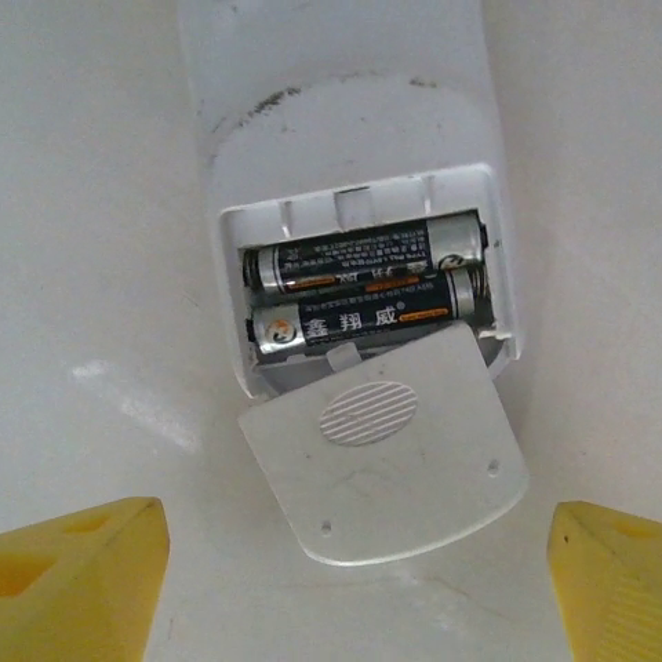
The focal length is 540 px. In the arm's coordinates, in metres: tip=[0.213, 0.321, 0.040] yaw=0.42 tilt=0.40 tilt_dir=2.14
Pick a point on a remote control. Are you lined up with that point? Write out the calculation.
Remote control: pixel (345, 152)
Where the gripper would land: (359, 512)
Error right in the picture: about -0.003 m
Error up in the picture: about 0.064 m
Picture right, in the arm's axes = (cos(yaw), sin(yaw)) = (cos(0.42), sin(0.42)) = (0.913, 0.408)
Picture up, in the arm's axes = (-sin(yaw), cos(yaw)) = (-0.408, 0.913)
Move = error right * picture right + error up * picture up = -0.003 * (0.913, 0.408) + 0.064 * (-0.408, 0.913) = (-0.029, 0.057) m
New position = tip + move = (0.213, 0.321) + (-0.029, 0.057) = (0.184, 0.378) m
Distance to move = sqrt((-0.029)^2 + 0.057^2) = 0.064 m
Lined up (within 0.02 m)? 0.064 >= 0.02, so no
